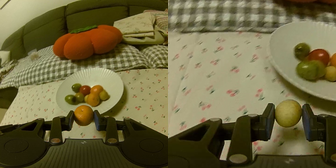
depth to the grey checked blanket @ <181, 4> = 34cm
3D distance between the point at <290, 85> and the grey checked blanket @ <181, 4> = 30cm
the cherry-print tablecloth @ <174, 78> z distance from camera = 27cm
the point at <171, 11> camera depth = 34cm
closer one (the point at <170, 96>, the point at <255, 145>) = The point at <255, 145>
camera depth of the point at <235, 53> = 31cm
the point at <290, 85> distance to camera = 26cm
